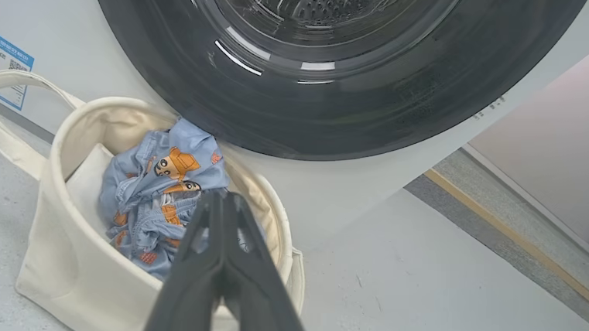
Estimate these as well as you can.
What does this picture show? A dark gripper reaches toward a cream fabric basket holding crumpled blue printed cloth, beside a white front-loading laundry machine.
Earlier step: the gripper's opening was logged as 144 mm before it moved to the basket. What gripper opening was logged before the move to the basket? The logged gripper opening was 144 mm.
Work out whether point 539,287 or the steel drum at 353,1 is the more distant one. point 539,287
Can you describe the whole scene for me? A white laundry machine with a round, dark-rimmed opening stands on a pale floor, seen at a tilt. Next to it is a cream fabric basket with handles, holding a crumpled blue cloth printed with orange cartoon figures and something white. The dark gripper comes in from the bottom edge, over the basket.
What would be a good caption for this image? A gripper hovers over a basket of laundry beside a front-loading machine.
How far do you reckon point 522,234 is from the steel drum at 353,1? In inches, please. 53.5
